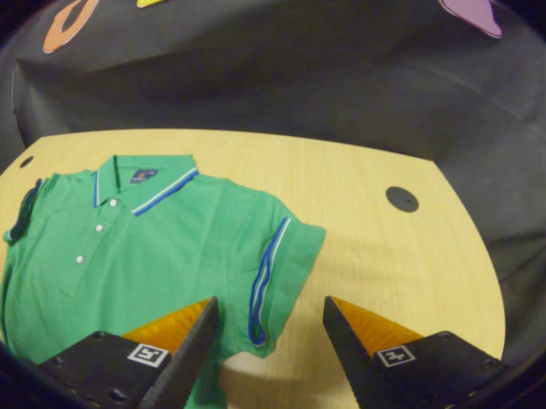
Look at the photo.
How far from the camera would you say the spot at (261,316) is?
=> Depth: 16.3 cm.
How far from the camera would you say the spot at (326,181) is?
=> Depth: 29.5 cm.
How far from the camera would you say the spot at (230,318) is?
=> Depth: 15.8 cm.
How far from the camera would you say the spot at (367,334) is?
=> Depth: 8.8 cm.
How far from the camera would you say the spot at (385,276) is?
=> Depth: 19.5 cm.
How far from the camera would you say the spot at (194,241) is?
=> Depth: 20.4 cm.
